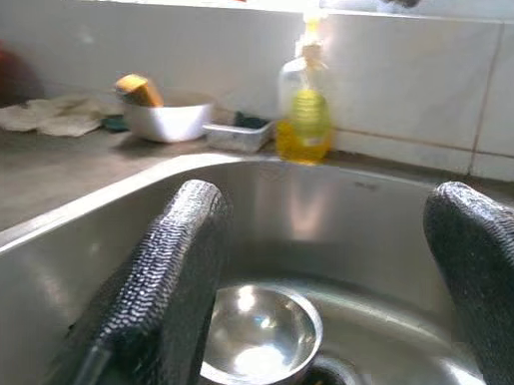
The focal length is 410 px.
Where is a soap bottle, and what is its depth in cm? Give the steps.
Pixel: (303, 127)
Endpoints: (302, 163), (309, 17)
Apparent size = sqrt((309 - 302)^2 + (163 - 17)^2) = 146 px
True size ≈ 18.2 cm
Distance from the camera = focal length * true size / apparent size = 410 * 18.2 / 146 = 51.1 cm
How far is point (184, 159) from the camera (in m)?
0.52
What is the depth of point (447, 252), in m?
0.09
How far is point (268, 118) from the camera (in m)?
0.61
